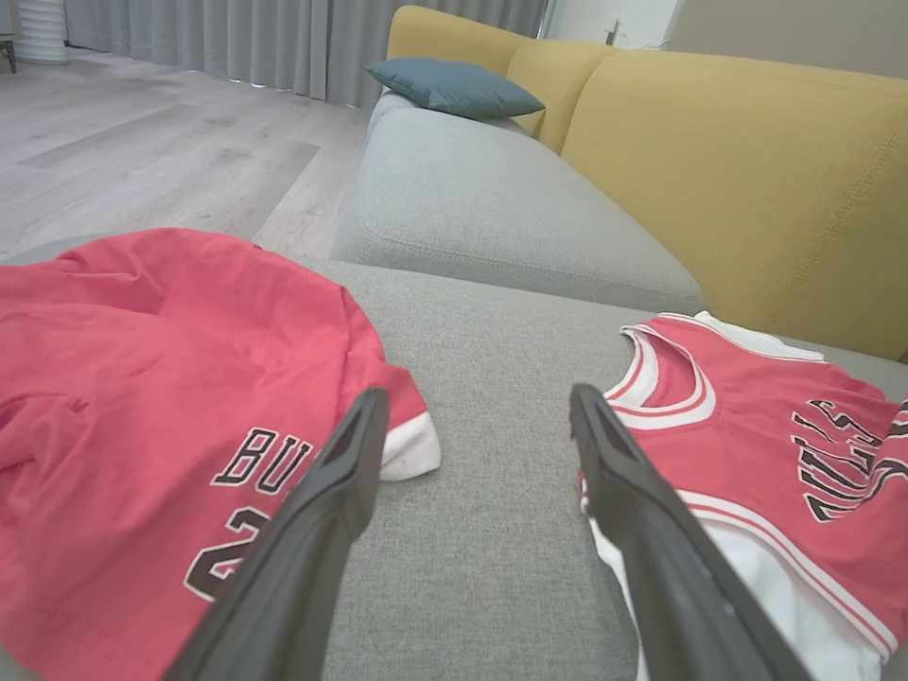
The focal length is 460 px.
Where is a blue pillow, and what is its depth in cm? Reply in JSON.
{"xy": [457, 88], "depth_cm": 149.9}
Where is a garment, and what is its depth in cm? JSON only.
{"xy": [120, 384], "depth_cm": 18.3}
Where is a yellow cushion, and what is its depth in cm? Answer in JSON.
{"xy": [822, 183], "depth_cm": 59.7}
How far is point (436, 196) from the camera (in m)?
0.68
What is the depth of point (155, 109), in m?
2.02
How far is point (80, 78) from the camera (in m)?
2.21
